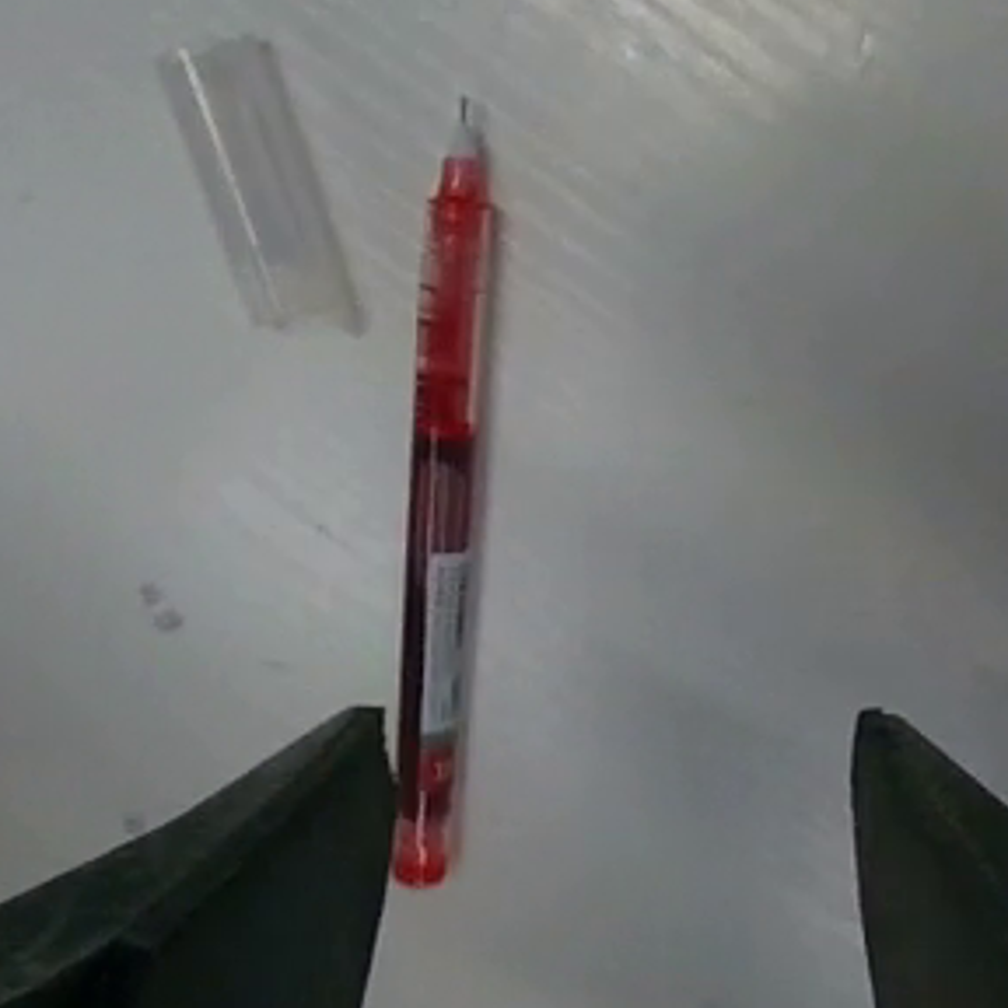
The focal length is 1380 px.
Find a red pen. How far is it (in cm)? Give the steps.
Location: (442, 491)
Edges: (420, 887), (463, 104)
Size in the image = √((463 - 420)² + (887 - 104)²) = 784 px
Actual size ≈ 12.5 cm
Distance = focal length × actual size / size in the image = 1380 × 12.5 / 784 = 22.0 cm
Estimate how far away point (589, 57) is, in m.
0.19
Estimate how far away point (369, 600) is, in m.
0.22
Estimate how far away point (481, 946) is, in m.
0.24
